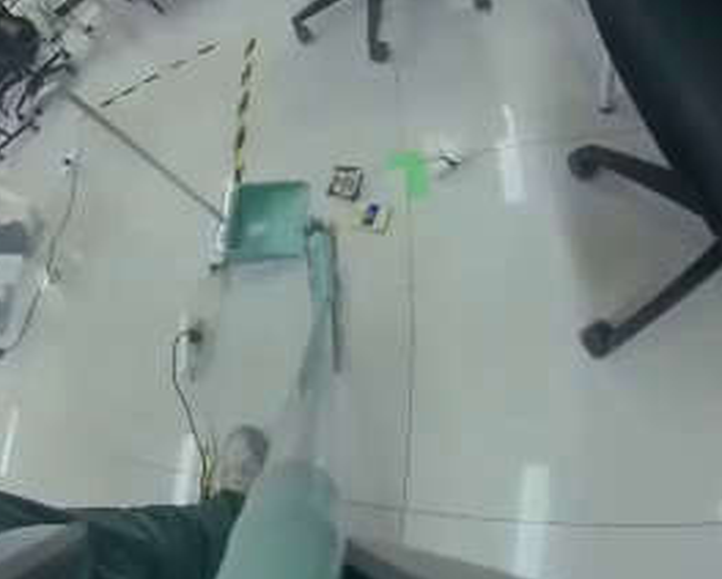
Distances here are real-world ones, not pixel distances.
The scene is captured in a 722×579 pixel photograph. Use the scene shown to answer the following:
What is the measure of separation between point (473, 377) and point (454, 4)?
1.20 metres

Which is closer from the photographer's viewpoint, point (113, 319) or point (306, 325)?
point (306, 325)

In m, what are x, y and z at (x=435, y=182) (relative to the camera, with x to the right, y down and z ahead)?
(0.189, -0.265, 1.084)

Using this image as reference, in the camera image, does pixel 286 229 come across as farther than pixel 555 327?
Yes

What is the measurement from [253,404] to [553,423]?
2.162ft

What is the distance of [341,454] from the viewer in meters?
0.88

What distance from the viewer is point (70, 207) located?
5.514ft

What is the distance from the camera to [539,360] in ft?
2.79

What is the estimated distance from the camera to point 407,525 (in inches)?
30.77

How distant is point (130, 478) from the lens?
986 millimetres

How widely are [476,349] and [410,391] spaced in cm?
15.9

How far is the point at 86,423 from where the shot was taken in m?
1.12

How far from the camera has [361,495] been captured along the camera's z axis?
2.718ft

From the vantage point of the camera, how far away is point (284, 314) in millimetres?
1062

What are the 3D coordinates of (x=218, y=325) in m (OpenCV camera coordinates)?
(-0.393, 0.097, 1.112)

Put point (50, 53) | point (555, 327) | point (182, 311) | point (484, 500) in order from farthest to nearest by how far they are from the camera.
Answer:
point (50, 53) > point (182, 311) > point (555, 327) > point (484, 500)

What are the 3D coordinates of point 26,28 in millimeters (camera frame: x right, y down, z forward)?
(-2246, -2075, 2154)

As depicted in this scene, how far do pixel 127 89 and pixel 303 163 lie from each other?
1455mm

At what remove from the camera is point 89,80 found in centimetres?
223.7

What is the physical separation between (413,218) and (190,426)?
0.79m

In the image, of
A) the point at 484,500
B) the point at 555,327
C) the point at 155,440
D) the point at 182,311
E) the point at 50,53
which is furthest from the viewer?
the point at 50,53

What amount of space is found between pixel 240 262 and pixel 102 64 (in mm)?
2226

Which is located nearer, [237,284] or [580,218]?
[580,218]
